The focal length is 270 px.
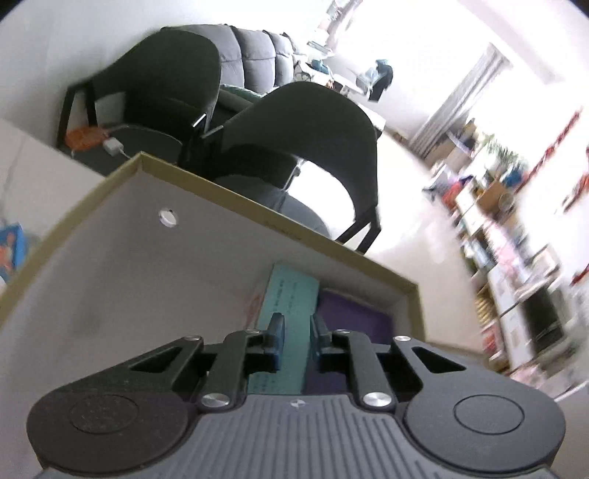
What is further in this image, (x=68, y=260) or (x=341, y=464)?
(x=68, y=260)

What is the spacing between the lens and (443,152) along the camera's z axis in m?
3.678

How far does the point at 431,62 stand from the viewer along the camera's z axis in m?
3.042

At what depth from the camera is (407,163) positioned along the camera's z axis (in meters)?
3.424

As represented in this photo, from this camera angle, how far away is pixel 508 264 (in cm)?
175.8

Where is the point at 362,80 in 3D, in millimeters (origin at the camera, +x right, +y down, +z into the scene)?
(924, -2489, 3275)

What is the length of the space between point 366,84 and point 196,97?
341.5 centimetres

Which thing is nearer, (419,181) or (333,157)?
(333,157)

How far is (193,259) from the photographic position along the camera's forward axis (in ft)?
0.713

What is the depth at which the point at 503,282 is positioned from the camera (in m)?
1.724

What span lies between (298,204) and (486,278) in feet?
6.559

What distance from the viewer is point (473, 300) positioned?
1.979 meters

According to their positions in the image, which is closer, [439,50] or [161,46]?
[161,46]

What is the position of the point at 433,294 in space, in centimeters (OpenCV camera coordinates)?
(95.6, 27.0, 176.4)

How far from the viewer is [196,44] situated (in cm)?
63.9

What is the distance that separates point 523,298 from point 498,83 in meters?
3.702

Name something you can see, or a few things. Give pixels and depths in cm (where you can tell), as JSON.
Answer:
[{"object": "cardboard box", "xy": [110, 280], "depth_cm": 19.0}, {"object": "teal box", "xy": [291, 302]}, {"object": "purple box", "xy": [350, 321]}]

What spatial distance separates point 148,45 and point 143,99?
0.212 m
